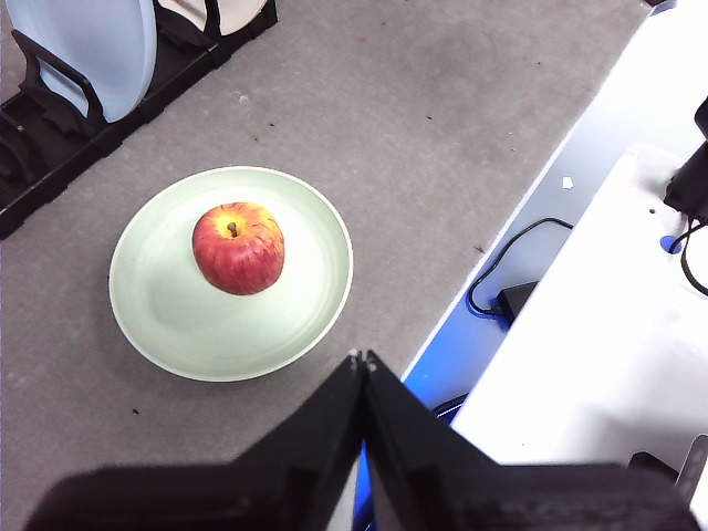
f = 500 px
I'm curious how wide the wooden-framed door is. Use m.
I don't see any wooden-framed door in this image.

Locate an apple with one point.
(238, 248)

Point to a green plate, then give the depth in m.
(178, 320), 0.426 m

